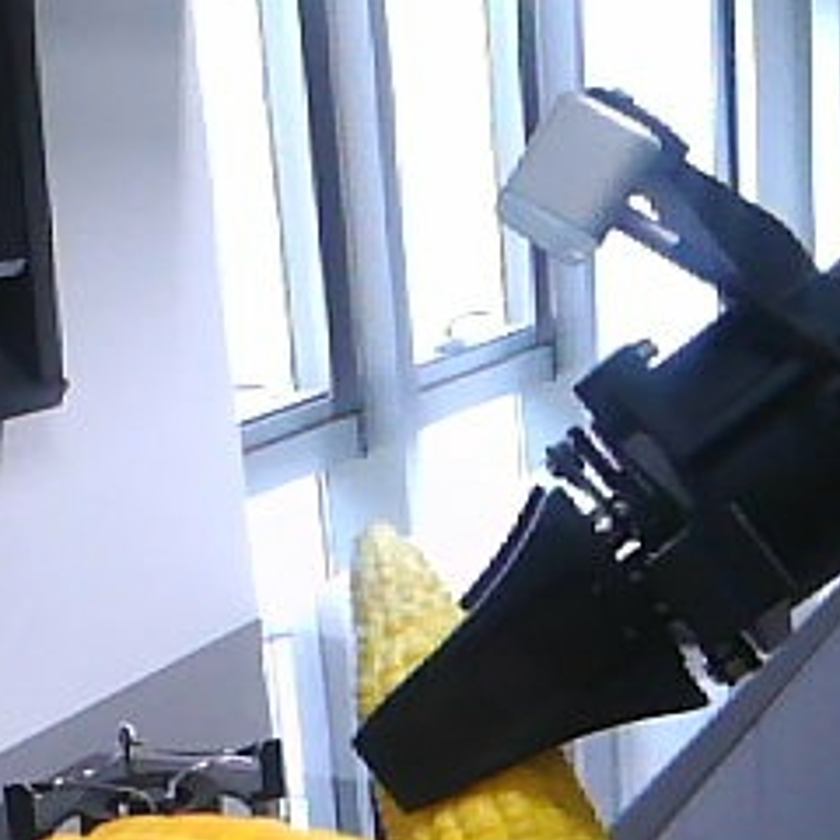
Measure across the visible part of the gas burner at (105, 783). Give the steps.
Real size ≈ 19.3 cm
Edge pixels: (3, 797), (281, 759)
Apparent size = √((281 − 3)² + (797 − 759)²) = 281 px
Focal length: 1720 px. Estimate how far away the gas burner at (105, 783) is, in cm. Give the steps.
Distance from the camera = focal length × real size ÷ apparent size = 1720 × 19.3 ÷ 281 = 118.1 cm
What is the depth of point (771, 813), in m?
1.48
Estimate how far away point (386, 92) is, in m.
2.19
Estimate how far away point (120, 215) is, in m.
1.50
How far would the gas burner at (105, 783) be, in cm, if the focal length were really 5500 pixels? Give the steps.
Distance from the camera = focal length × real size ÷ apparent size = 5500 × 19.3 ÷ 281 = 377.8 cm
